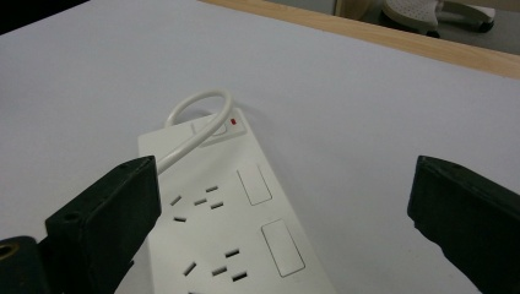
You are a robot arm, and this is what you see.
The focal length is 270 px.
Q1. The switch near (280,241) is how far from the camera?
Options: 14.5 centimeters | 31.5 centimeters
A1. 14.5 centimeters

Q2. The switch near (280,241) width?
A2. 1.3 centimeters

